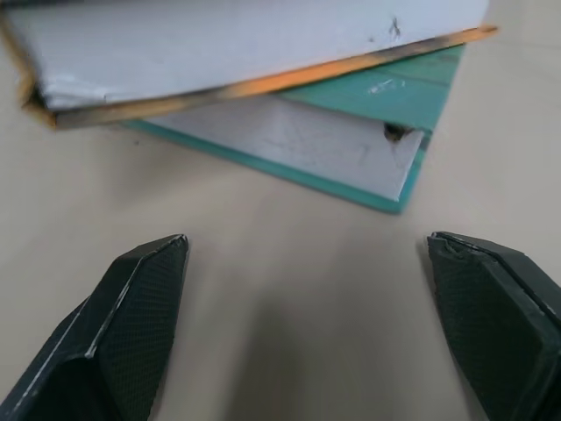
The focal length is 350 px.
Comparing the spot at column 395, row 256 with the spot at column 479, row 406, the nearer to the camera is the spot at column 479, row 406.
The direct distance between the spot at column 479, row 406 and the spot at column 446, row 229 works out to 4.7 centimeters.
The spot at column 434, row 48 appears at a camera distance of 11.1 centimeters.
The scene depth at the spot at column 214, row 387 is 8.3 centimeters.
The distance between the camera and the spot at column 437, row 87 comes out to 10.0 centimeters.
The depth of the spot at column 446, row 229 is 10.3 centimeters.
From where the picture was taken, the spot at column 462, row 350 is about 7.7 centimeters away.
